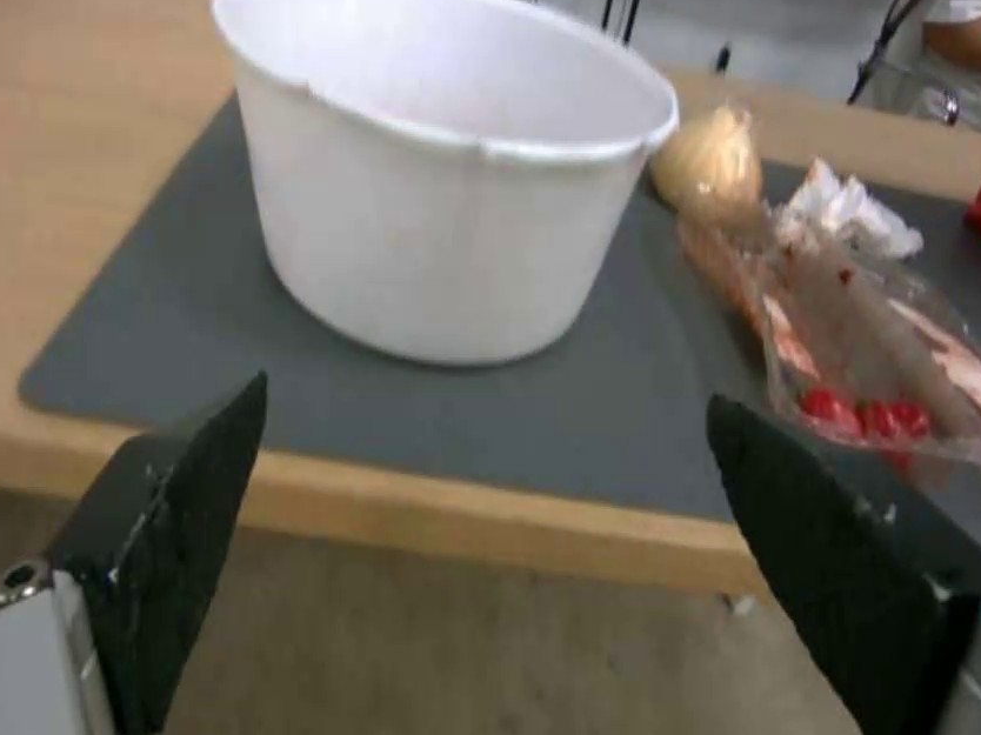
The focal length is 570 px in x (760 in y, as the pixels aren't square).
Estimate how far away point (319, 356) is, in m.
0.276
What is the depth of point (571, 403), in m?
0.285
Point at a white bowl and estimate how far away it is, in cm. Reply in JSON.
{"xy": [441, 184], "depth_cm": 22.5}
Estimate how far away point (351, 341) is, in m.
0.288
